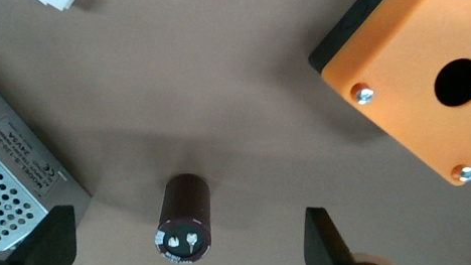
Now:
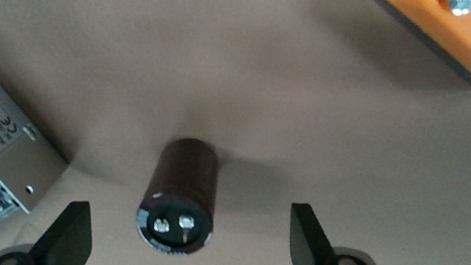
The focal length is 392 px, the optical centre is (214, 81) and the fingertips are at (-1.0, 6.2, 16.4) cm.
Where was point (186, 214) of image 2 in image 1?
[191, 233]
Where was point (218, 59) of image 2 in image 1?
[206, 116]
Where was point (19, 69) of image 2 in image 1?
[55, 126]
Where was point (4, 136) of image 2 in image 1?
[47, 180]
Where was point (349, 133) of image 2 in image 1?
[305, 165]
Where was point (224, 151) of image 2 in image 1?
[213, 182]
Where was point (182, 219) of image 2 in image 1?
[189, 236]
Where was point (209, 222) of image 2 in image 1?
[208, 237]
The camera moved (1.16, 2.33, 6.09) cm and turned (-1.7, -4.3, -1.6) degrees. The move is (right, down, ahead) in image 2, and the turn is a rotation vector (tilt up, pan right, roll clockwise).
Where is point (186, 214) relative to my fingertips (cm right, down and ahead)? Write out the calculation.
In image 1: (191, 233)
Lens distortion: small
With the camera's turn undone = (191, 233) rotated by (1.7, 4.3, 1.6) degrees = (217, 219)
Parallax in x = 217 - 186 = 31 px
Pixels from centre = 217 - 214 = 3 px
Depth = (focal length * move right - pixels from centre * move ahead) / parallax = (392 * 1.16 - 3 * 6.09) / 31 = (454.72 - 18.27) / 31 = 436.45 / 31 = 14.1 cm
Right of the camera = (x - centre x) * depth / focal length = (186 - 214) * 14.1 / 392 = -1.0 cm
Down from the camera = (y - centre y) * depth / focal length = (214 - 81) * 14.1 / 392 = 4.8 cm
From the fingertips = (right, down, depth) - fingertips = (-1.0, 4.8, 14.1) - (-1.0, 6.2, 16.4) = (0.0, -1.4, -2.3) cm
Between the fingers? maybe
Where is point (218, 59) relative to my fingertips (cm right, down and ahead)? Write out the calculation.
In image 1: (206, 116)
Lens distortion: small
With the camera's turn undone = (206, 116) rotated by (1.7, 4.3, 1.6) degrees = (235, 105)
Parallax in y = 105 - 59 = 46 px
Pixels from centre = 105 - 81 = 24 px
Depth = (focal length * move down - pixels from centre * move ahead) / parallax = (392 * 2.33 - 24 * 6.09) / 46 = (913.36 - 146.16) / 46 = 767.2 / 46 = 16.7 cm
Right of the camera = (x - centre x) * depth / focal length = (218 - 214) * 16.7 / 392 = 0.2 cm
Down from the camera = (y - centre y) * depth / focal length = (59 - 81) * 16.7 / 392 = -0.9 cm
From the fingertips = (right, down, depth) - fingertips = (0.2, -0.9, 16.7) - (-1.0, 6.2, 16.4) = (1.2, -7.1, 0.3) cm
Between the fingers? no
